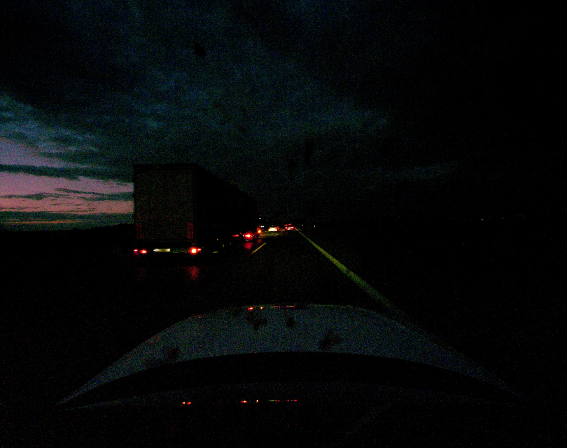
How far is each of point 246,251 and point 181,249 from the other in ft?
17.6

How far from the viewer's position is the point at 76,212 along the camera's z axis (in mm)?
6514

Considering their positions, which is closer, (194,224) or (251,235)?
(194,224)

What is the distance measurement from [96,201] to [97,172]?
896mm

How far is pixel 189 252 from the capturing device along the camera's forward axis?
7.99 m

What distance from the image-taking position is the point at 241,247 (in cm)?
1407

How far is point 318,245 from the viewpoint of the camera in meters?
14.9

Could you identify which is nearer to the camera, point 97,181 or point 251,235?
point 97,181

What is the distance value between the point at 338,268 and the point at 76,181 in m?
8.69

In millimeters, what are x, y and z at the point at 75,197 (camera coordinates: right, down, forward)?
(-6412, -741, 6422)

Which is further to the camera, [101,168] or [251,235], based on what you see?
[251,235]

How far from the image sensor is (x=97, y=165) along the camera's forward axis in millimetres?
6592

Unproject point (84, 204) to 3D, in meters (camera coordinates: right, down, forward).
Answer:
(-6.26, -0.55, 6.54)

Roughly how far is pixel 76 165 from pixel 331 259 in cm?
919

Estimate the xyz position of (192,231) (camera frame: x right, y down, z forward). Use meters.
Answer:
(-3.54, 0.32, 7.90)

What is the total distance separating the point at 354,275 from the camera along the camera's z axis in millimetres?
6159

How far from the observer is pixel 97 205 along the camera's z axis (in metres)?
6.88

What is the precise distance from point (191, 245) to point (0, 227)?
26.6 feet

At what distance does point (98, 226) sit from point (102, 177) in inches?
61.3

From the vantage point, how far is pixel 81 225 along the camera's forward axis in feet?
21.4

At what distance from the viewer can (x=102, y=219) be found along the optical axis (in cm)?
684
